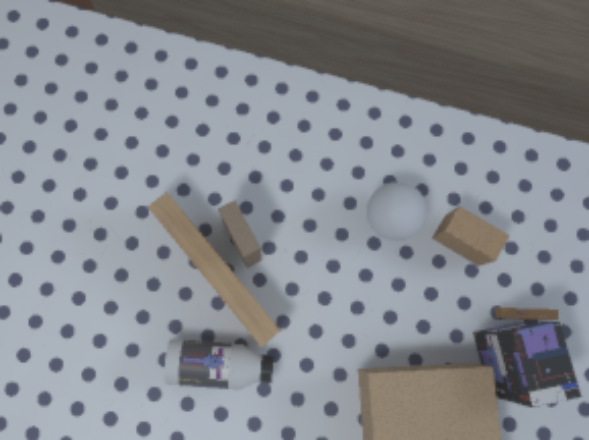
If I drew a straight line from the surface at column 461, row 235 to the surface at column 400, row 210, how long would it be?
roughly 7.3 cm

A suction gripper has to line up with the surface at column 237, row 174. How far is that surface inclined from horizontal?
roughly 0°

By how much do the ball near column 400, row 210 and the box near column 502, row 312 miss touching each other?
roughly 12.6 cm

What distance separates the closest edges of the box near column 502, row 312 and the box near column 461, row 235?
roughly 5.1 cm

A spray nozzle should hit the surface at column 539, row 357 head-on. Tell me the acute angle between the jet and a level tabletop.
roughly 90°

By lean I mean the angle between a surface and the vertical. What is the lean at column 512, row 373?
roughly 1°

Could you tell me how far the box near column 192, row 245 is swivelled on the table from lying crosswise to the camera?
roughly 50°

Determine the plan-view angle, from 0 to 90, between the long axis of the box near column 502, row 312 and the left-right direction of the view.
roughly 1°

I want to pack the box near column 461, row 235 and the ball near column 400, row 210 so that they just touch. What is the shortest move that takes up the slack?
roughly 2.1 cm

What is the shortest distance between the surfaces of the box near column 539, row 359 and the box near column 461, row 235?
roughly 7.2 cm

